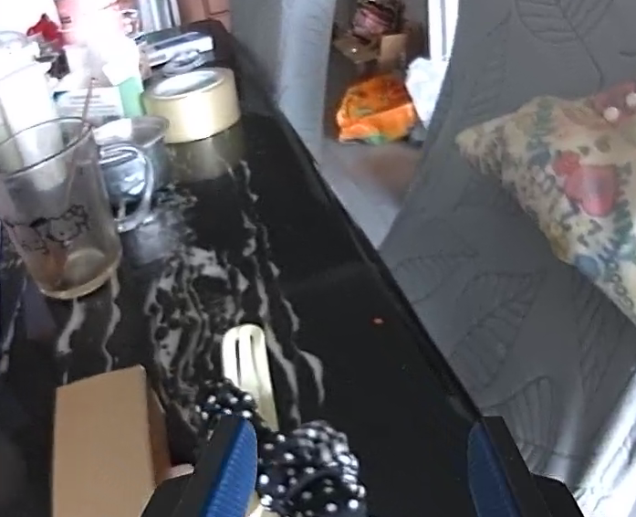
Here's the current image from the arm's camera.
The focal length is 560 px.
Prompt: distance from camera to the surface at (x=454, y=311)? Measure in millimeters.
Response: 514mm

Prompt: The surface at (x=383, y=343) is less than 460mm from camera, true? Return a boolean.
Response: true

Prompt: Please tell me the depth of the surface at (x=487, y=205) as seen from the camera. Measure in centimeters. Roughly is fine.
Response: 49cm

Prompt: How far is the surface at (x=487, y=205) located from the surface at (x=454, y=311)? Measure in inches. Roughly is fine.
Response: 4in

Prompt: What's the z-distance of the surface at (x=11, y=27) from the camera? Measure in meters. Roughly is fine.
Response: 0.98m

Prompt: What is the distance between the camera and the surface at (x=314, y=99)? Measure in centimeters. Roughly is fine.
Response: 74cm

